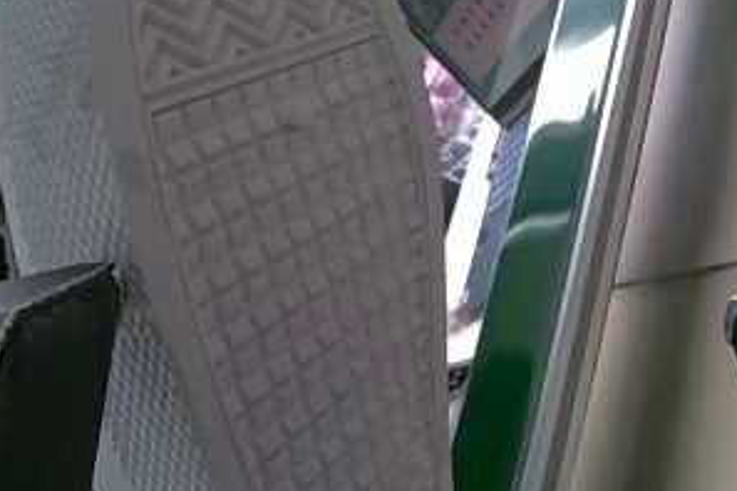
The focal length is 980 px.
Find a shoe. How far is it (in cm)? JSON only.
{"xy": [217, 127], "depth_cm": 11.2}
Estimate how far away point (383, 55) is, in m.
0.134
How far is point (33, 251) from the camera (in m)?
0.115
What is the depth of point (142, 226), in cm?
10.3
